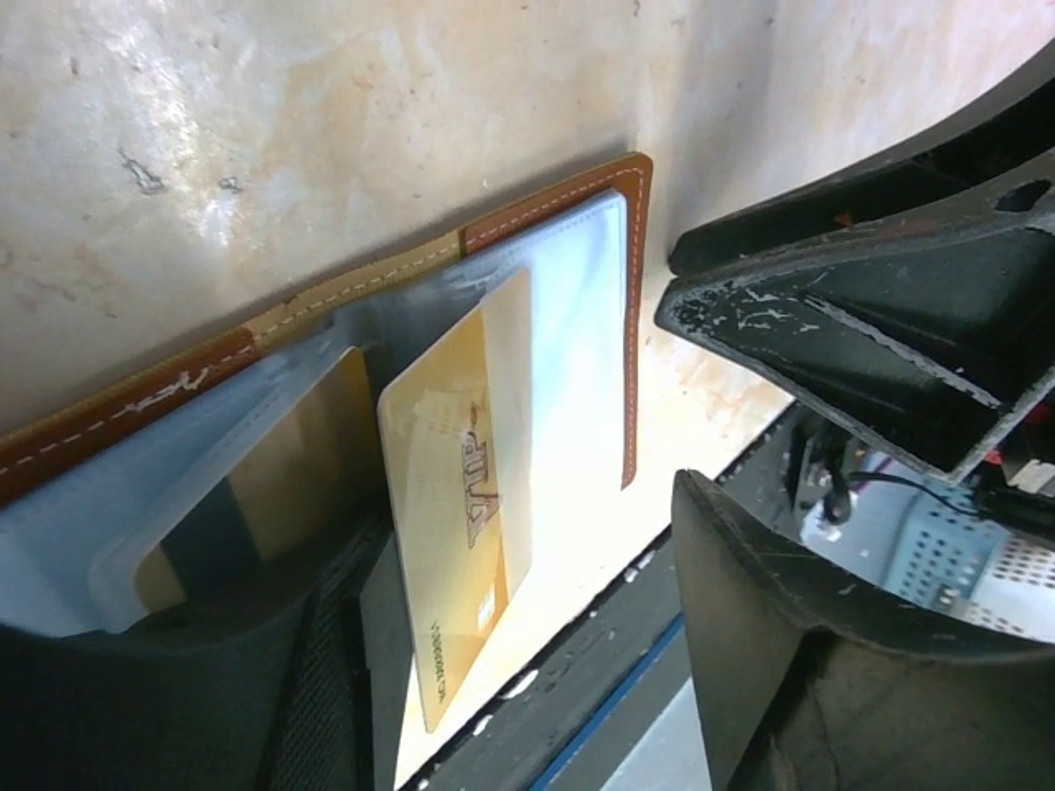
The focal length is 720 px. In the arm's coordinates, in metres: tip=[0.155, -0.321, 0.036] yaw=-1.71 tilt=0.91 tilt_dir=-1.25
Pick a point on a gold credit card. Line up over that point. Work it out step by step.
Gold credit card: pixel (455, 404)
Spot straight below the gripper: (504, 465)
Error right in the image: about -0.016 m
Error up in the image: about 0.024 m
Image right, in the arm's axes = (cos(yaw), sin(yaw)) = (cos(-1.71), sin(-1.71)) = (-0.139, -0.990)
Image up, in the arm's axes = (-sin(yaw), cos(yaw)) = (0.990, -0.139)
Move = error right * image right + error up * image up = -0.016 * (-0.139, -0.990) + 0.024 * (0.990, -0.139) = (0.026, 0.013) m
New position = tip + move = (0.155, -0.321) + (0.026, 0.013) = (0.181, -0.308) m
Distance to move = sqrt(0.026^2 + 0.013^2) = 0.029 m
Lined up before moving (within 0.02 m)? 0.029 >= 0.02, so no
